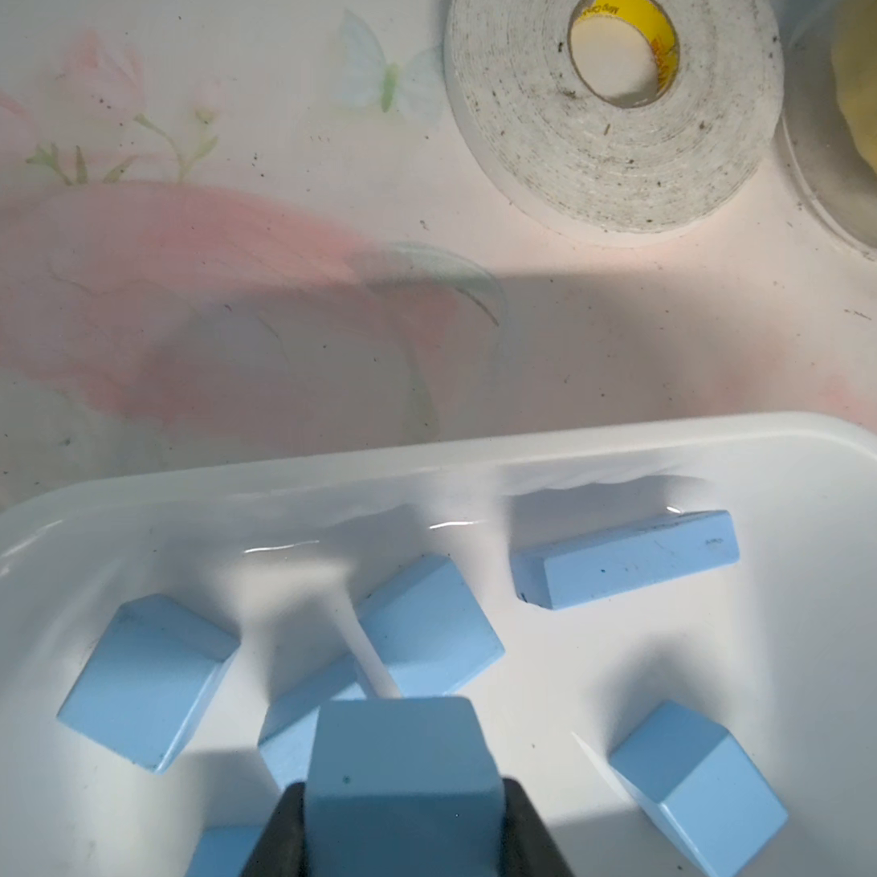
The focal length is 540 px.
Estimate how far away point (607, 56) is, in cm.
19.6
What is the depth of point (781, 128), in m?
0.198
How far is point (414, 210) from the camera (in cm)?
18.2
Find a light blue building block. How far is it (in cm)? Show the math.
Pixel: (700, 790)
Edge pixels: (659, 828), (740, 748)
Apparent span = √((740 − 659)² + (828 − 748)²) = 114 px
True span ≈ 3.2 cm
Distance from the camera = focal length × true span / apparent span = 540 × 3.2 / 114 = 15.2 cm
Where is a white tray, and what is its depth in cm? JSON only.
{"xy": [829, 646], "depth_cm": 16.3}
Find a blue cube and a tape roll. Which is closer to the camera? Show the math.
Blue cube: pixel (572, 573), depth ≈ 15.3 cm
Tape roll: pixel (620, 174), depth ≈ 18.4 cm
Depths: 15.3 < 18.4
Answer: blue cube
